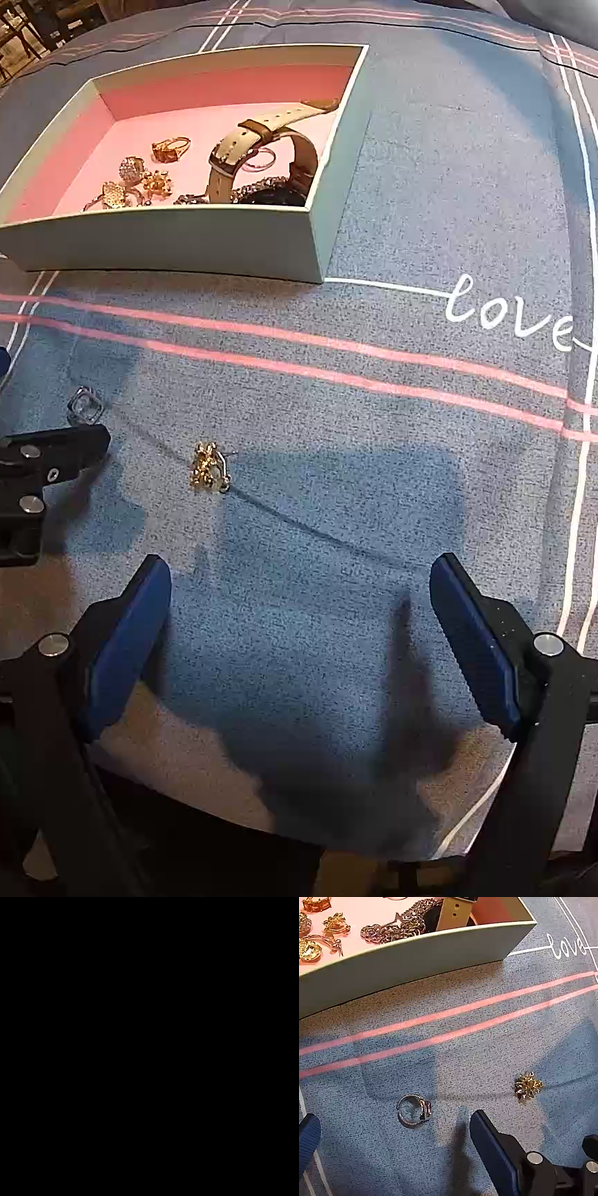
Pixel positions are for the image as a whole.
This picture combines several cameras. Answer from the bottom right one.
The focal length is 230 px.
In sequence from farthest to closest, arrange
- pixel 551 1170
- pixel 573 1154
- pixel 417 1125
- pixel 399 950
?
pixel 573 1154 → pixel 417 1125 → pixel 399 950 → pixel 551 1170

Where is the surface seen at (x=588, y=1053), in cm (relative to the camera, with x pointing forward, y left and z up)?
(16.8, -12.3, -0.5)

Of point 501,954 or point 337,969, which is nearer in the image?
point 337,969

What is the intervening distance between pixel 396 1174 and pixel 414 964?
123mm

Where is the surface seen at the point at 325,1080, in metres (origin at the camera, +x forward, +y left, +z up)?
(0.118, 0.072, -0.020)

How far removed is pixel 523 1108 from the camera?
144 mm

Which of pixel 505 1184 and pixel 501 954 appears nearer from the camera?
pixel 505 1184

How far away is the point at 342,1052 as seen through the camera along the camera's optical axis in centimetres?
12.2

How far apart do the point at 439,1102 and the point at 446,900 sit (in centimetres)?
11.6

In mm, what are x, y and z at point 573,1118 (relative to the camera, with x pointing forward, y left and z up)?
(153, -103, -54)

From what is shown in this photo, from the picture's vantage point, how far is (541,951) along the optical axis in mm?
169

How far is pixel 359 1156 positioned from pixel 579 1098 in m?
0.167

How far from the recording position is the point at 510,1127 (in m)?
0.140

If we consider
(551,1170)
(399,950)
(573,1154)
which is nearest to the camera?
(551,1170)

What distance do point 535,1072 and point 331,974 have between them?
0.140m

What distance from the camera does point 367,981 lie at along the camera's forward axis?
0.370 ft

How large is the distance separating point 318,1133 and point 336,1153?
2.1 cm

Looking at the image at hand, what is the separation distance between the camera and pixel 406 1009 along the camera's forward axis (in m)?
0.136

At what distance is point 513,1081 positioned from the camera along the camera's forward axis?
14.6 centimetres

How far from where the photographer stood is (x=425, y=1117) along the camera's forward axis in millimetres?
129

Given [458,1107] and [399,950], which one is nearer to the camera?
[399,950]

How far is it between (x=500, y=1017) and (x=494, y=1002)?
0.035 ft

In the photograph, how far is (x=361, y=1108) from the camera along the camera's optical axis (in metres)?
0.122
